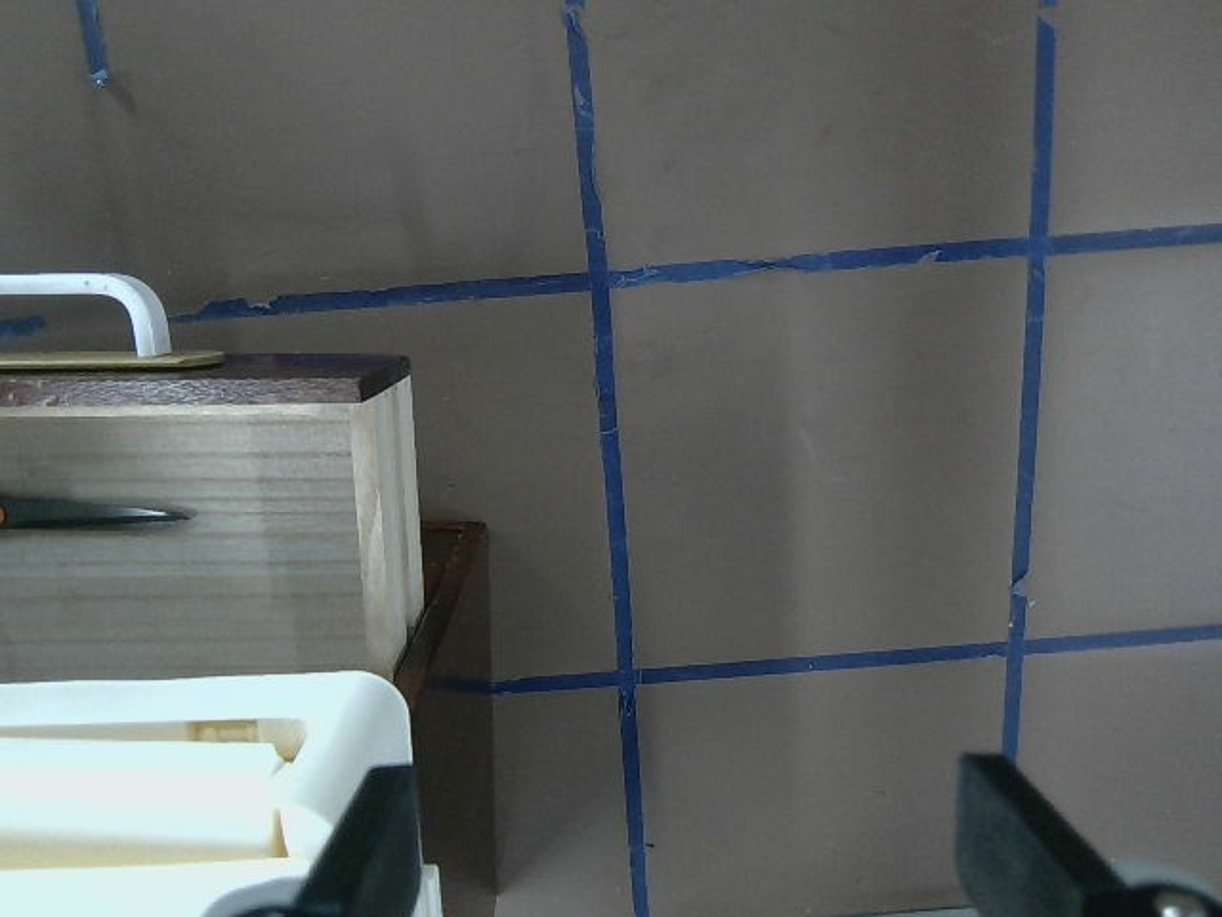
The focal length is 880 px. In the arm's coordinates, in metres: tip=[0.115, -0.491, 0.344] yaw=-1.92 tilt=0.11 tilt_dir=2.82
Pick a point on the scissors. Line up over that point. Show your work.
Scissors: at (20, 511)
Where the gripper would land: (634, 435)
Gap right in the image ≈ -0.266 m
Gap up in the image ≈ -0.003 m
Image right, in the arm's axes = (cos(yaw), sin(yaw)) = (cos(-1.92), sin(-1.92)) = (-0.342, -0.940)
Image up, in the arm's axes = (-sin(yaw), cos(yaw)) = (0.940, -0.342)
Move = gap right × image right + gap up × image up = -0.266 × (-0.342, -0.940) + (-0.003) × (0.940, -0.342) = (0.088, 0.251) m
Target = tip + move = (0.115, -0.491) + (0.088, 0.251) = (0.203, -0.240) m
Length of the move = √(0.088² + 0.251²) = 0.266 m
Lined up to begin with (within 0.02 m)? 0.266 ≥ 0.02, so no
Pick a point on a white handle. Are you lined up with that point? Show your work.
White handle: at (138, 297)
Where the gripper would land: (634, 435)
Gap right in the image ≈ -0.185 m
Gap up in the image ≈ 0.086 m
Image right, in the arm's axes = (cos(yaw), sin(yaw)) = (cos(-1.92), sin(-1.92)) = (-0.342, -0.940)
Image up, in the arm's axes = (-sin(yaw), cos(yaw)) = (0.940, -0.342)
Move = gap right × image right + gap up × image up = -0.185 × (-0.342, -0.940) + 0.086 × (0.940, -0.342) = (0.144, 0.144) m
Target = tip + move = (0.115, -0.491) + (0.144, 0.144) = (0.259, -0.347) m
Length of the move = √(0.144² + 0.144²) = 0.204 m
Lined up (within 0.02 m)? 0.204 ≥ 0.02, so no
